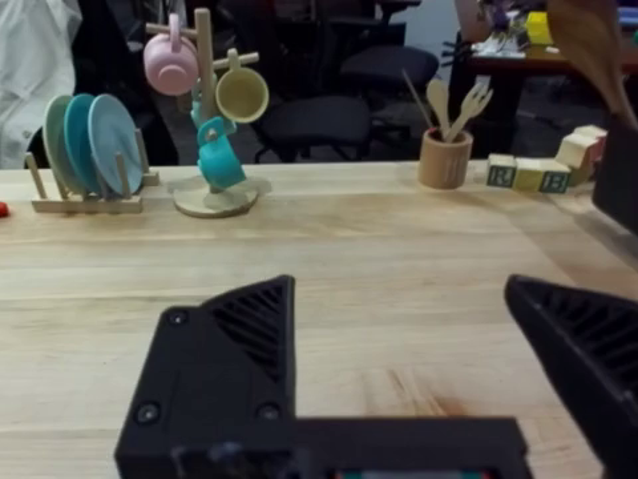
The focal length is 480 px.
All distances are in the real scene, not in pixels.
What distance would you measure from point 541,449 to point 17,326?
0.417 meters

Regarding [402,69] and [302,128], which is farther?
[402,69]

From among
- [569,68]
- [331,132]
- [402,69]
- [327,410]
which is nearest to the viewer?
[327,410]

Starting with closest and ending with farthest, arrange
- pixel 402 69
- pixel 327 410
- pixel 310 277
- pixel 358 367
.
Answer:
1. pixel 327 410
2. pixel 358 367
3. pixel 310 277
4. pixel 402 69

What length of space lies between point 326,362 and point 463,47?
1.534 m

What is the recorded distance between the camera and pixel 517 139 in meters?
2.935

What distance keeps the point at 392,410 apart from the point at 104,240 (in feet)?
1.147

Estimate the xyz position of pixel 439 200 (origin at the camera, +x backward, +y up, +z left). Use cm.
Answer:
(-59.2, 4.7, -14.4)

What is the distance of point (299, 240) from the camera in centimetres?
51.8

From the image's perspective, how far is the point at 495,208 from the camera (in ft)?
1.901

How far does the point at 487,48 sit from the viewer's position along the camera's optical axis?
1536 mm

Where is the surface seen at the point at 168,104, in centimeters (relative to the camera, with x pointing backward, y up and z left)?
(-307.1, 86.6, 97.0)

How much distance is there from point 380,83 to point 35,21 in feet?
4.752

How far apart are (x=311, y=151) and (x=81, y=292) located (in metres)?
2.260

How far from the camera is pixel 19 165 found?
115.3cm

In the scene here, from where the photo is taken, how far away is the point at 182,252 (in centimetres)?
49.6

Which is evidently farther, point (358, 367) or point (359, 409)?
point (358, 367)

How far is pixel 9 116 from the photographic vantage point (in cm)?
115.4

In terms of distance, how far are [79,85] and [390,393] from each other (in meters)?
1.206

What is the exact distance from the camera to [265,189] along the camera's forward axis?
60.8 cm

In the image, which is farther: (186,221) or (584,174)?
(584,174)

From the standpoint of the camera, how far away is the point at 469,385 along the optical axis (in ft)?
1.205

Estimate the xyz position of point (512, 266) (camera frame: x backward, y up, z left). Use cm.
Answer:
(-48.7, -2.7, -19.0)
